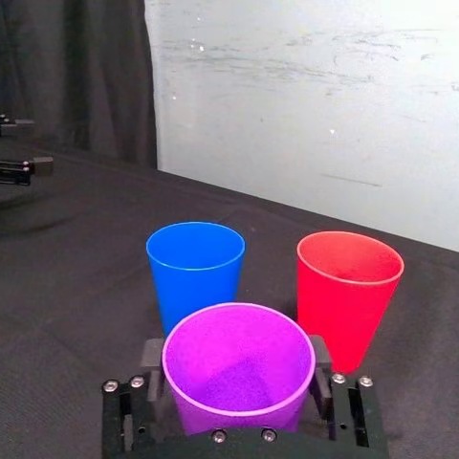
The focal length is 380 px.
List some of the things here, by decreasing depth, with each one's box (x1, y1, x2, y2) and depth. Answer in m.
- blue cup: [146, 222, 245, 336], 0.286 m
- red cup: [297, 231, 404, 373], 0.205 m

